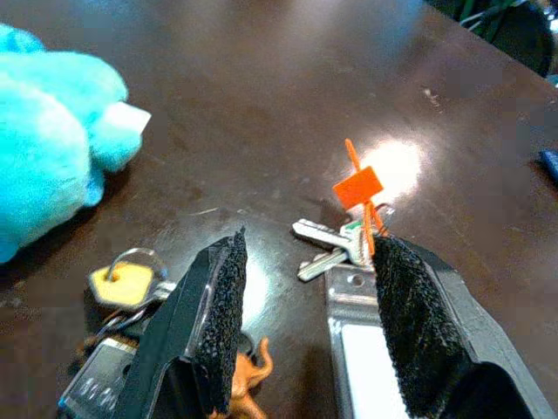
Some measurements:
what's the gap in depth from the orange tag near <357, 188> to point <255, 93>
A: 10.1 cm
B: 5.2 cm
B
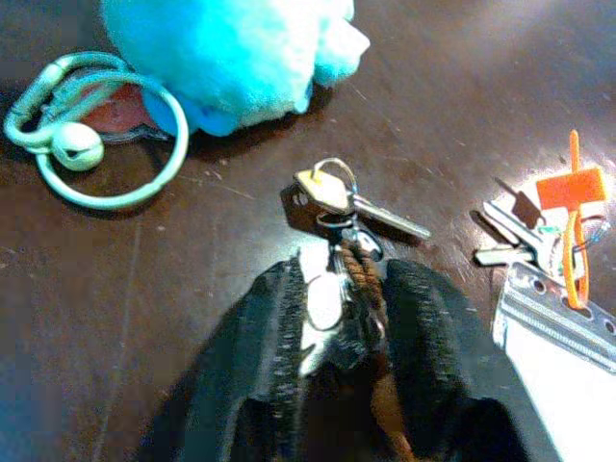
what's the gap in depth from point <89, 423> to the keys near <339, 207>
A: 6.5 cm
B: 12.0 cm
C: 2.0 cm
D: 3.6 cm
D
